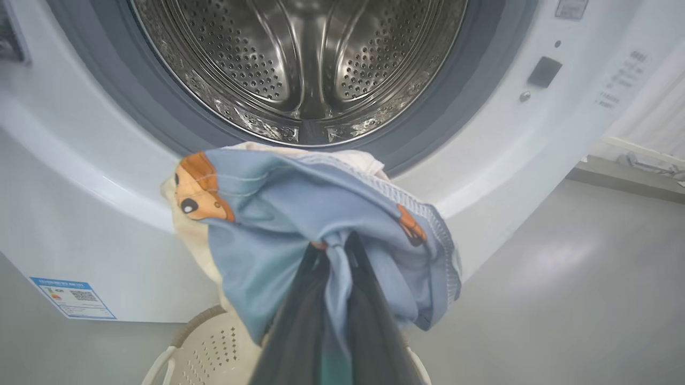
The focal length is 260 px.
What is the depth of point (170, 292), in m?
0.34
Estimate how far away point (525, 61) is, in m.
0.22
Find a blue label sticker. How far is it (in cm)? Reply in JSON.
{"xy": [72, 294], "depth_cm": 31.8}
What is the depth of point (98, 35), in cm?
16.3
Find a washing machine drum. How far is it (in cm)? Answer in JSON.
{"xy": [314, 74], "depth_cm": 52.0}
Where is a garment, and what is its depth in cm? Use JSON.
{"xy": [324, 190], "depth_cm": 9.9}
